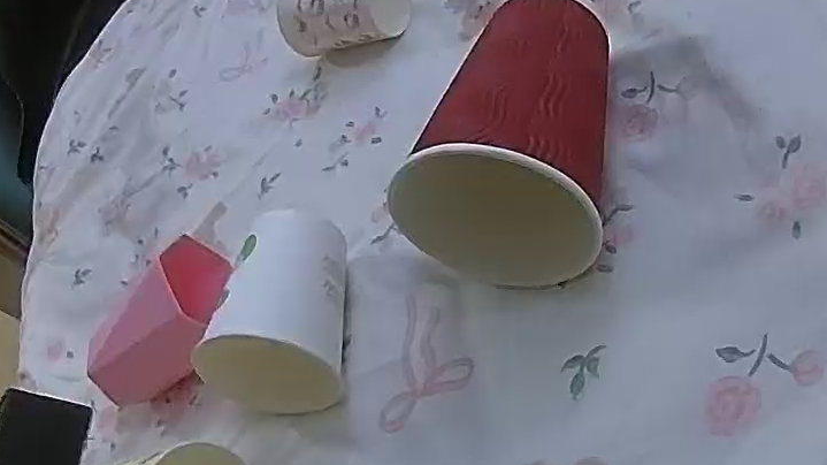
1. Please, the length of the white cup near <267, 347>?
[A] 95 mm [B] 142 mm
[A]
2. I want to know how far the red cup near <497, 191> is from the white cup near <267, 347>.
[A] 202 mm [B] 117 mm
[B]
